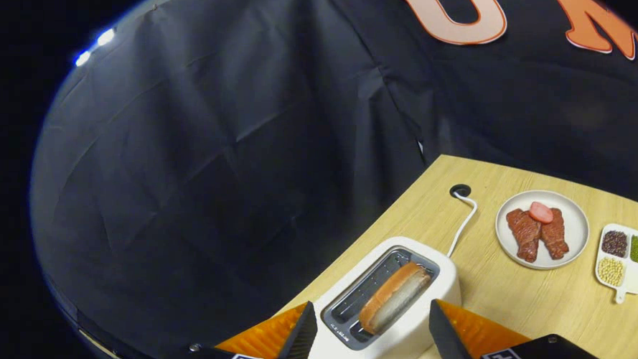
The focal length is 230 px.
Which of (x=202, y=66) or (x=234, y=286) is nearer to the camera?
(x=202, y=66)

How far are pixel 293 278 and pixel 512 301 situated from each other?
0.77 m

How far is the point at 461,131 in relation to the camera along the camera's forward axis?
80.4 centimetres

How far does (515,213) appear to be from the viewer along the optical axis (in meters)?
0.35

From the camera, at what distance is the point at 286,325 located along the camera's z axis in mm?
101

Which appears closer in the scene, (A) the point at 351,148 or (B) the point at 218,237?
(B) the point at 218,237

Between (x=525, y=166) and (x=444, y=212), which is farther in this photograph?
(x=525, y=166)

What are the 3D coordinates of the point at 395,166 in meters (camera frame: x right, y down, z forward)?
(0.339, -0.069, 1.012)

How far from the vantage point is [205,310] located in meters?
0.67

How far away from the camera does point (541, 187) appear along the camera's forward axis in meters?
0.38

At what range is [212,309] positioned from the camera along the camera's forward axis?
2.241ft

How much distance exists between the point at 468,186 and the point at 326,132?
0.55m

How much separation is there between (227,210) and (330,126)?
0.51 meters

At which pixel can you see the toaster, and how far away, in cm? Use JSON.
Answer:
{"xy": [403, 351], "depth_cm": 18.4}

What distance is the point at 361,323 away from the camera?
175 mm

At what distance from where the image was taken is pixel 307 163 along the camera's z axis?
84.3 cm

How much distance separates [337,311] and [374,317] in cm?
7.9

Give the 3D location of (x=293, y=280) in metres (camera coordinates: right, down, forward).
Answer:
(-0.115, 0.441, 0.839)
